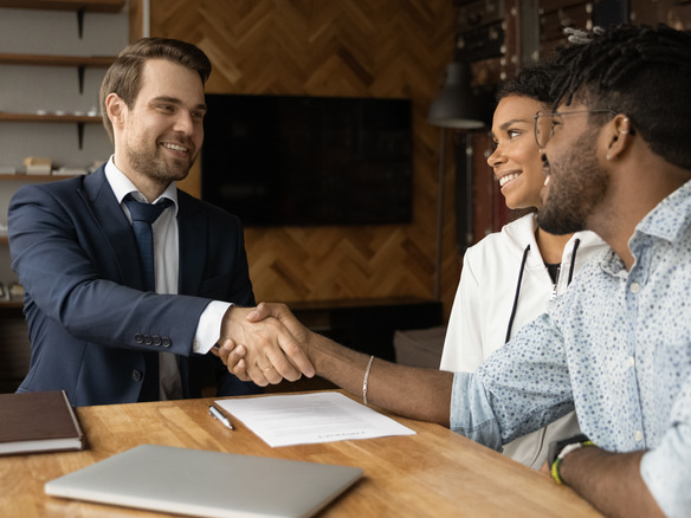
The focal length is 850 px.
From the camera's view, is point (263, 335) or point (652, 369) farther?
point (263, 335)

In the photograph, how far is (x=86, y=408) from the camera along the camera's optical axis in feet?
4.82

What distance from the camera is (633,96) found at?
1241mm

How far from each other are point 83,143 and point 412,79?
7.36 ft

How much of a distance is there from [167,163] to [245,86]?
3459mm

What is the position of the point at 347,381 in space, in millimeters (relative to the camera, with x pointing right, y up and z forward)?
(3, -226, 1578)

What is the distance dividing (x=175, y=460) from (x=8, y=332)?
12.0ft

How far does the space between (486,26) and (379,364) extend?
4.45 meters

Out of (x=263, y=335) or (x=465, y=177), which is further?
(x=465, y=177)

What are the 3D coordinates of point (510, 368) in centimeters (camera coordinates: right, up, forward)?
(28, -18, 143)

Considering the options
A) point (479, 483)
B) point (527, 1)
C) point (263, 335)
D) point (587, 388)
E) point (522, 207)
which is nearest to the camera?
point (479, 483)

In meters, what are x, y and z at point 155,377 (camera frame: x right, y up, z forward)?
(-0.44, -0.27, 1.96)

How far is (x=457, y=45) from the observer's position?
19.7 ft

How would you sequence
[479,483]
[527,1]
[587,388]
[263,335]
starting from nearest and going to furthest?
[479,483] < [587,388] < [263,335] < [527,1]

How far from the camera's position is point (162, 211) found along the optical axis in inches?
85.0

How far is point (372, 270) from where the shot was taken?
5.94 meters

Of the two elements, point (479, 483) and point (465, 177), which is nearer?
point (479, 483)

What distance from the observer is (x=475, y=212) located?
226 inches

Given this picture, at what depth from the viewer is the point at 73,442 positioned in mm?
1218

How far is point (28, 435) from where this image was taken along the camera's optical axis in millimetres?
1201

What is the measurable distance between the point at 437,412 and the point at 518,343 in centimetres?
18

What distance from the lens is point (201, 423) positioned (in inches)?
54.1

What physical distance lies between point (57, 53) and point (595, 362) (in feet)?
15.5
